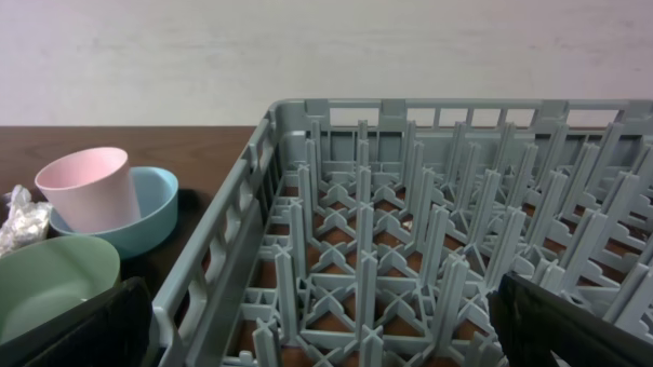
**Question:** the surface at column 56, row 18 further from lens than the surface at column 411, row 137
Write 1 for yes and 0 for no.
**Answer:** 1

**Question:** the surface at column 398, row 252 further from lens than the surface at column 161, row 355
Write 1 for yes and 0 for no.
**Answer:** 1

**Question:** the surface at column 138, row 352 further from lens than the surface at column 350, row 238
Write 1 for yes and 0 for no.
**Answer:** 0

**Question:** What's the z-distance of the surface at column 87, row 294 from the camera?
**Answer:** The distance between the camera and the surface at column 87, row 294 comes out to 30.4 centimetres.

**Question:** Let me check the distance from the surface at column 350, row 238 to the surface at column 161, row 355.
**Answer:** The Euclidean distance from the surface at column 350, row 238 to the surface at column 161, row 355 measures 20.6 centimetres.

